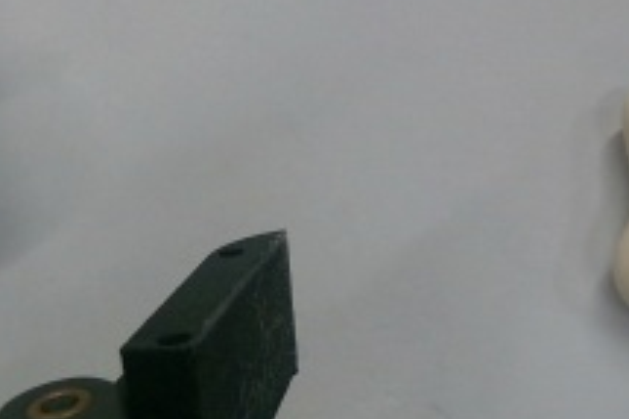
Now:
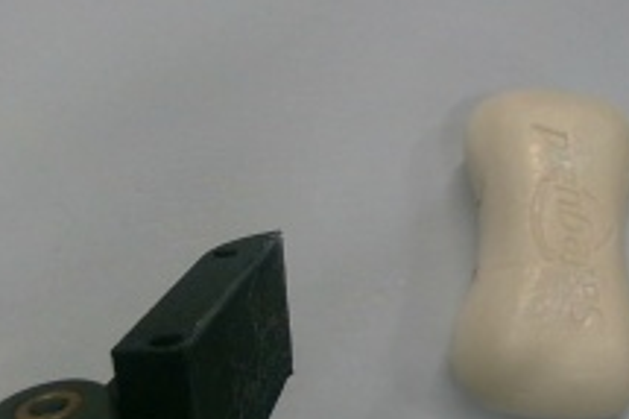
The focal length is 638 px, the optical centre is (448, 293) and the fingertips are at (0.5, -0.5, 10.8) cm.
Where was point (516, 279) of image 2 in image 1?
out of view
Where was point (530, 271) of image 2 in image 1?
out of view
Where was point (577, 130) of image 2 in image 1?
out of view
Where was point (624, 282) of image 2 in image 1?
out of view
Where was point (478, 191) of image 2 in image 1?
out of view
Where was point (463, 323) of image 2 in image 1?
[627, 244]
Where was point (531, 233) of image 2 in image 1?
out of view
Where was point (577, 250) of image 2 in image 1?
out of view
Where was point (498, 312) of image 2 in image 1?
out of view
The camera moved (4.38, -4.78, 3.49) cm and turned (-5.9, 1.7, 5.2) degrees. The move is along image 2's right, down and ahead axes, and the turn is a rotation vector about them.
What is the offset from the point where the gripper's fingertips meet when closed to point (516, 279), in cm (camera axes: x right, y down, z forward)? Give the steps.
Same point in image 1: out of view, so can't triangulate
Estimated depth ≈ 15.6 cm
Right of the camera = (x − centre x) × depth ÷ focal length = (516 − 448) × 15.6 ÷ 638 = 1.7 cm
Down from the camera = (y − centre y) × depth ÷ focal length = (279 − 293) × 15.6 ÷ 638 = -0.3 cm
Offset = (right, down, depth) − fingertips = (1.7, -0.3, 15.6) − (0.5, -0.5, 10.8) = (1.2, 0.2, 4.8) cm
Between the fingers? no
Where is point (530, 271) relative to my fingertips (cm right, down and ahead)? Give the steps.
Same point in image 1: out of view, so can't triangulate
Estimated depth ≈ 15.6 cm
Right of the camera = (x − centre x) × depth ÷ focal length = (530 − 448) × 15.6 ÷ 638 = 2.0 cm
Down from the camera = (y − centre y) × depth ÷ focal length = (271 − 293) × 15.6 ÷ 638 = -0.5 cm
Offset = (right, down, depth) − fingertips = (2.0, -0.5, 15.6) − (0.5, -0.5, 10.8) = (1.5, 0.0, 4.8) cm
Between the fingers? no
